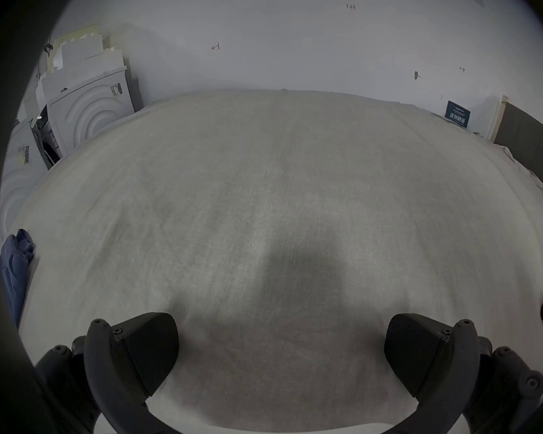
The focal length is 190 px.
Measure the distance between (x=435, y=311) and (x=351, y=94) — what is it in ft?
3.07

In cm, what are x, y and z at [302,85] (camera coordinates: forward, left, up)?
(73.7, -13.9, 63.2)

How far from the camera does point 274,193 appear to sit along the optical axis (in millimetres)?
148

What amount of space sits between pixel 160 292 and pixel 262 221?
8.1cm

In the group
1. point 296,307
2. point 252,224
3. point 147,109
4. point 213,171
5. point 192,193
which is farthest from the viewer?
point 147,109

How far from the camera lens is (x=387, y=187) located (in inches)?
5.88

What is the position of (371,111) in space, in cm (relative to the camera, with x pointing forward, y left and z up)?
(37.6, -24.7, 27.3)

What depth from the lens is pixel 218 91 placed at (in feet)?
2.38

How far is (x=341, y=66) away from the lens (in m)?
0.62

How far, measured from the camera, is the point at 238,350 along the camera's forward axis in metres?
0.07

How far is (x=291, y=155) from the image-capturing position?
19.2cm

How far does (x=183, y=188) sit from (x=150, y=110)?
2.488 feet

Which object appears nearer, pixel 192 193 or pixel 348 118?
pixel 192 193

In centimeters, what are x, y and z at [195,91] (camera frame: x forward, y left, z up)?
(84.5, 44.2, 71.6)

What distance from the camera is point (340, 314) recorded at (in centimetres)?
8.1

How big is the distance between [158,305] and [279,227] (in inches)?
3.62

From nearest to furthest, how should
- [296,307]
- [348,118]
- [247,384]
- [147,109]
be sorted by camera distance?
[247,384]
[296,307]
[348,118]
[147,109]

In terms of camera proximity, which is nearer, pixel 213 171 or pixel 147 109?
pixel 213 171

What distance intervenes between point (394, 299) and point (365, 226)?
2.15 inches

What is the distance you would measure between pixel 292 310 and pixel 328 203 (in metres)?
0.08

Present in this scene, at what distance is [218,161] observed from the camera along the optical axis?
7.52 inches

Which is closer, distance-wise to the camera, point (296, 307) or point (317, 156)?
point (296, 307)

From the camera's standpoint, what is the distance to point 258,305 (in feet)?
0.29
